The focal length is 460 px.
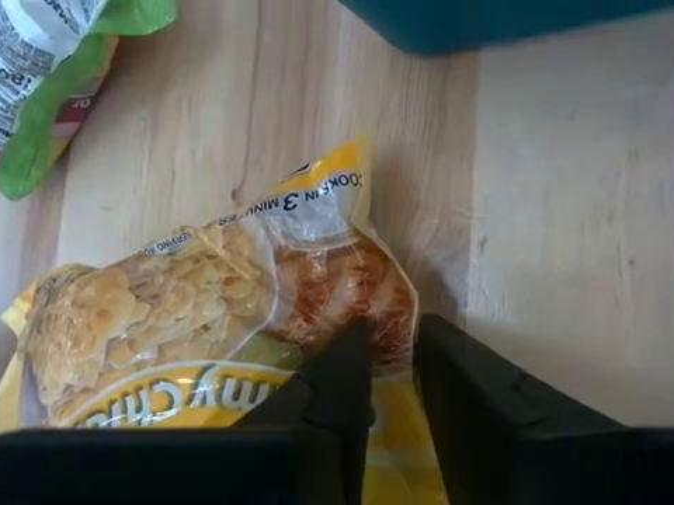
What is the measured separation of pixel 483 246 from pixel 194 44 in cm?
13.5

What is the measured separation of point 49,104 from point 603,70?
185mm

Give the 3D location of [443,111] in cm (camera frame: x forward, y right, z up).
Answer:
(12.6, 3.0, 3.9)

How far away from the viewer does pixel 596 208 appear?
0.342 feet

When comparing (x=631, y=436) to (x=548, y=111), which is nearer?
(x=631, y=436)

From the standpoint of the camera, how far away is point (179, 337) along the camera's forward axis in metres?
0.104

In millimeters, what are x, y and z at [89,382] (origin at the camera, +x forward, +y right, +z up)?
(109, -58, -31)

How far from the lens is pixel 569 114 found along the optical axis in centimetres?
11.0

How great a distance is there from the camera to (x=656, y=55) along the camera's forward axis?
102mm

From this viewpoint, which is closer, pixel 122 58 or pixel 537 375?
pixel 537 375

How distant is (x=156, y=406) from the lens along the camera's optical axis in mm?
100

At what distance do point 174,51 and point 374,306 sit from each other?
0.141 metres

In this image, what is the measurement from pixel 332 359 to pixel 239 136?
105 mm

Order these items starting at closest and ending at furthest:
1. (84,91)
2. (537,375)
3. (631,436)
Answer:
(631,436) → (537,375) → (84,91)

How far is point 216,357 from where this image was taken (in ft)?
0.331

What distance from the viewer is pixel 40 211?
211 mm

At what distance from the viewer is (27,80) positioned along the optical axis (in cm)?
16.5
